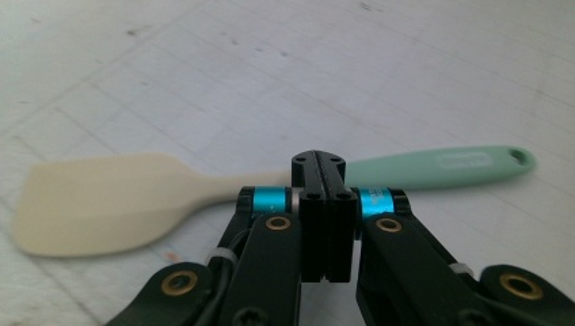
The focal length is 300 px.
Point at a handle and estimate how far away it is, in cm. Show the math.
Position in the image: (457, 166)
Edges: (438, 150), (442, 187)
Apparent span = sqrt((442 - 438)^2 + (187 - 150)^2) = 37 px
Actual span ≈ 1.6 cm
Distance from the camera = focal length * actual span / apparent span = 300 * 1.6 / 37 = 13.0 cm
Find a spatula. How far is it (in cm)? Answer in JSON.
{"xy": [101, 205], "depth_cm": 11.6}
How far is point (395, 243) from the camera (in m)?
0.063
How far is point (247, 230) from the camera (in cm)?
7.5
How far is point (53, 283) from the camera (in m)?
0.100
